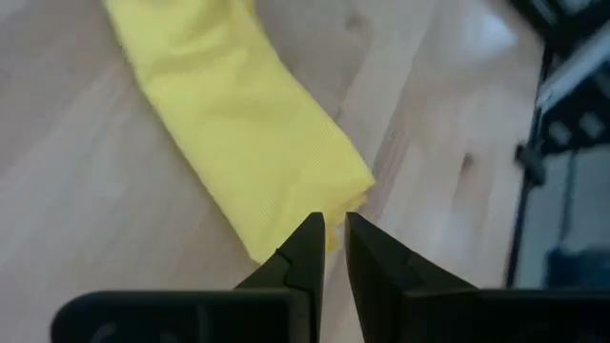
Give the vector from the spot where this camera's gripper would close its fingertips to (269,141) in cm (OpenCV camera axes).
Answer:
(-3.5, -4.0, 9.0)

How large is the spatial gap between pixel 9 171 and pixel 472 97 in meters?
0.378

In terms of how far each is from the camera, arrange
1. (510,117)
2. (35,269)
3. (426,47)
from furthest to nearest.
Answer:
(510,117) → (426,47) → (35,269)

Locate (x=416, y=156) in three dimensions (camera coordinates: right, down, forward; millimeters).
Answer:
(97, -16, 276)

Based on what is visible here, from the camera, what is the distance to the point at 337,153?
0.694ft

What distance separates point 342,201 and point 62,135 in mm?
165

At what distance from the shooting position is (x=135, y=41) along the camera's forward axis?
0.178m

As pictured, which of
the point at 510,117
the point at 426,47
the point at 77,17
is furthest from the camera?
the point at 510,117

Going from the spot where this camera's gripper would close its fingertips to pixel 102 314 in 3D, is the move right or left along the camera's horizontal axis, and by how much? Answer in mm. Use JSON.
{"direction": "left", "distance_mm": 34}

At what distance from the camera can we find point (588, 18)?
15.38 inches

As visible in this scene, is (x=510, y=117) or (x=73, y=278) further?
(x=510, y=117)

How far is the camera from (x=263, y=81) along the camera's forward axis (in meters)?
0.206

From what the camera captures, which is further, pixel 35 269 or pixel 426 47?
pixel 426 47

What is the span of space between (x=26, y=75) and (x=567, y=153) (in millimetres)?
733

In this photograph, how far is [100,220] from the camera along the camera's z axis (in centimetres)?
16.3

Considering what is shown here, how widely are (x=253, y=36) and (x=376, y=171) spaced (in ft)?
0.451

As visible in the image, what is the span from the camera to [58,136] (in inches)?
6.34

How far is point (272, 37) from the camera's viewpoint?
0.230 m

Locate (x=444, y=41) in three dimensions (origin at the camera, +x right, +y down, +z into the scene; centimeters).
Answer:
(14.5, -14.1, 32.4)

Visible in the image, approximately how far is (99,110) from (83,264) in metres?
0.083

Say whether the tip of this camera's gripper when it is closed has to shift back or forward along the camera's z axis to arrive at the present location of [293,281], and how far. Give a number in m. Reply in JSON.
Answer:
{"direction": "back", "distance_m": 0.049}

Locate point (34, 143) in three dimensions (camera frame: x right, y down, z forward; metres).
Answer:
(-0.140, -0.016, 0.156)

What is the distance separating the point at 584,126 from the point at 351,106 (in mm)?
483

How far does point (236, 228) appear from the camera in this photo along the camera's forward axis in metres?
0.184

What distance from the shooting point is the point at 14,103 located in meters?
0.156

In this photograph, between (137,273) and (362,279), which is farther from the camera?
(137,273)

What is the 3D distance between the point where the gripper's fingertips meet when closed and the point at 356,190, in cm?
10.5
